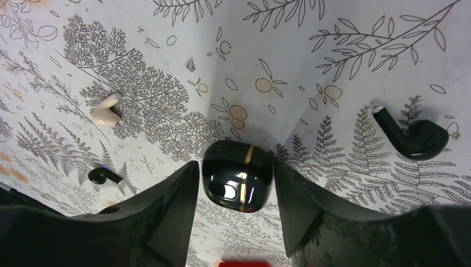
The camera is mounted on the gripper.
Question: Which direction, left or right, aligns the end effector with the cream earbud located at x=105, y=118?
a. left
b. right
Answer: a.

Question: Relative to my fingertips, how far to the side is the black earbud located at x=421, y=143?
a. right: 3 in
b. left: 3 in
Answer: a.

